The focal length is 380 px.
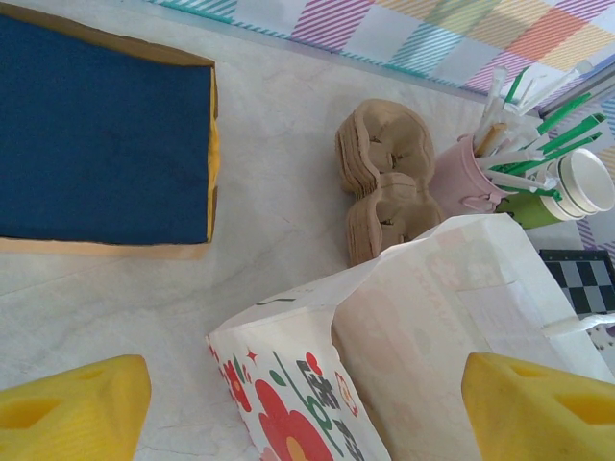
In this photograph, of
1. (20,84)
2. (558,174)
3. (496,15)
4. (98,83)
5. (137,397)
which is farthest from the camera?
(496,15)

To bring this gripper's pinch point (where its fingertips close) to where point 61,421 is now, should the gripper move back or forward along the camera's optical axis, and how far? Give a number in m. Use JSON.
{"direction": "back", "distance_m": 0.031}

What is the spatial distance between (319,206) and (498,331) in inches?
11.09

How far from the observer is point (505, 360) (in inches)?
3.28

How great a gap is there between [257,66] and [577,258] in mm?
569

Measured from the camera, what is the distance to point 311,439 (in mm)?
206

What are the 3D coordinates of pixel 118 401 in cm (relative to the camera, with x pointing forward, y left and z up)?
(7.9, 3.9, -3.6)

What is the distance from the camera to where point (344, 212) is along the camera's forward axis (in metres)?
0.481

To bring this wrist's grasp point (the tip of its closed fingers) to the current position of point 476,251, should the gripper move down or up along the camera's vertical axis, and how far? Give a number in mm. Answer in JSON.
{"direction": "up", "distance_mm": 25}

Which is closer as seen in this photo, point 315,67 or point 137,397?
point 137,397

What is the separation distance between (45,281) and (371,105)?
37.2 cm

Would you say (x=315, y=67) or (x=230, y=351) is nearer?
(x=230, y=351)

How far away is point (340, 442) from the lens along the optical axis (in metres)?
0.171

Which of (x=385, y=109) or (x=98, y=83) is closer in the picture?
(x=98, y=83)

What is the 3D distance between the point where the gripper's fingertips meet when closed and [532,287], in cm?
15.2

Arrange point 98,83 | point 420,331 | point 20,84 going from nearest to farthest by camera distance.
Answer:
point 420,331 < point 20,84 < point 98,83

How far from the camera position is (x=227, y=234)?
40.6 centimetres

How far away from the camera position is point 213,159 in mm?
389

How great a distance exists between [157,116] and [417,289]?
0.295 metres

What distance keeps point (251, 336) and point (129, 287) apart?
17.6cm

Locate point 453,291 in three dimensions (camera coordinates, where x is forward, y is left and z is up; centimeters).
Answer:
(23.4, -9.4, -3.7)

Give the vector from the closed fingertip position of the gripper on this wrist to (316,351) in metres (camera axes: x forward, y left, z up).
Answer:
(0.069, -0.005, -0.017)

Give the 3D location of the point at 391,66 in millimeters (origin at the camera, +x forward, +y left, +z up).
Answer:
(633, -151, 278)

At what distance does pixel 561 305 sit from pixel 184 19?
20.25 inches

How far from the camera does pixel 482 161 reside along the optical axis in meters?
0.430

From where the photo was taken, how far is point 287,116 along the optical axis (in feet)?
1.611

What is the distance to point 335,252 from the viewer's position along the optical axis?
45.7 centimetres
